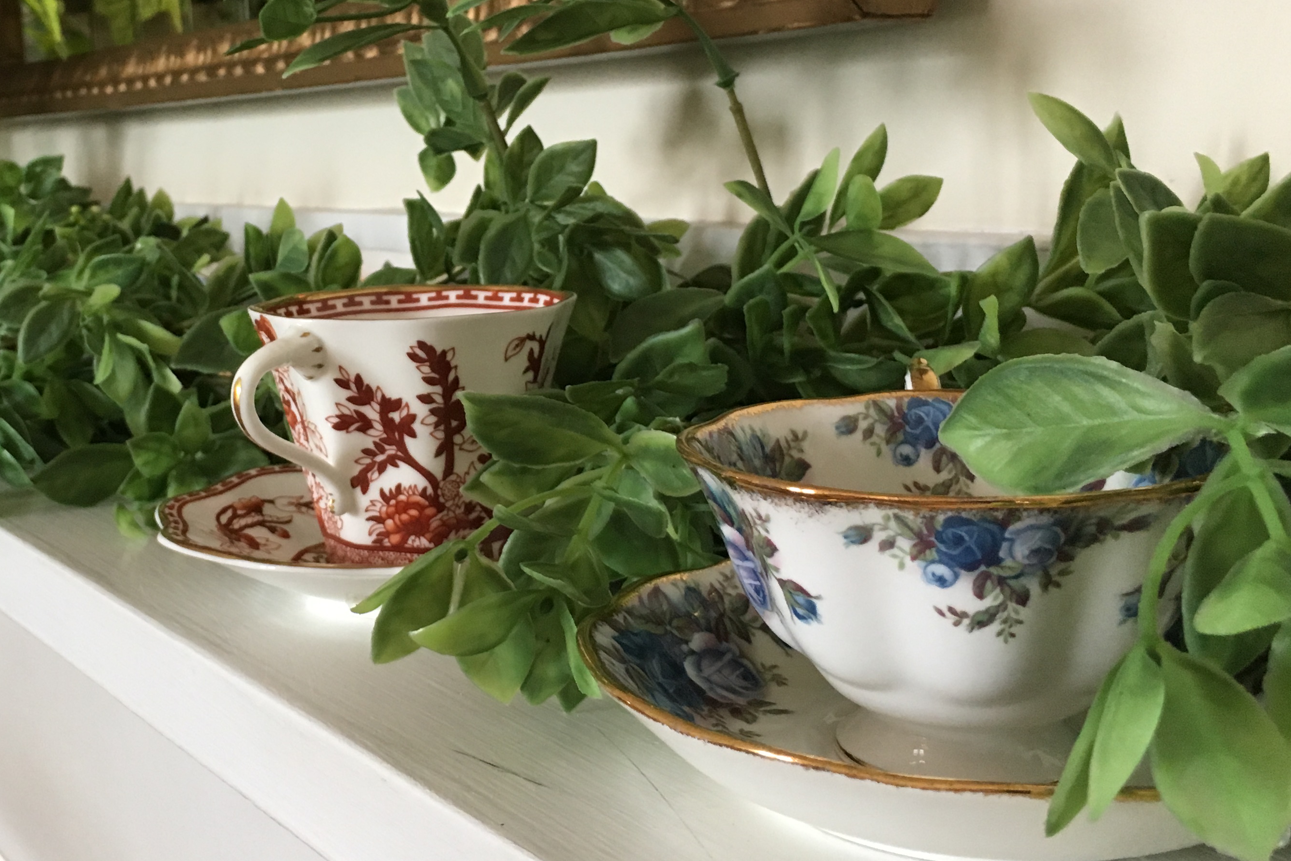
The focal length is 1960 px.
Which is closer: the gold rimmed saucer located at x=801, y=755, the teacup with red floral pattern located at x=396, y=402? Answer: gold rimmed saucer
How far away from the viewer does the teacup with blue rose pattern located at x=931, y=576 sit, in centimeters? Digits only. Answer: 38.5
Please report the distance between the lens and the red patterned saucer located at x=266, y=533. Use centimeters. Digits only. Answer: 60.7
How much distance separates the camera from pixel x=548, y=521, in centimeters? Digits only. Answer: 45.4
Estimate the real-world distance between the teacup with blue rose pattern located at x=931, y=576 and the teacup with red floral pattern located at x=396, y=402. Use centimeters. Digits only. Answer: 20.8
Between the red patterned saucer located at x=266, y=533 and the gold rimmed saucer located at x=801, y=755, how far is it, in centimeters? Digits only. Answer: 25.2
